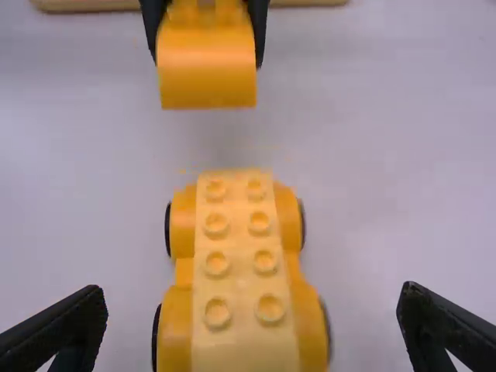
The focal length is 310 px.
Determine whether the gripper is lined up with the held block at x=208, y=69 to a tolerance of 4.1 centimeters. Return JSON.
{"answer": false}

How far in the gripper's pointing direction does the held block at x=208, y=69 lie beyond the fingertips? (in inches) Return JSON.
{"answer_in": 1.4}

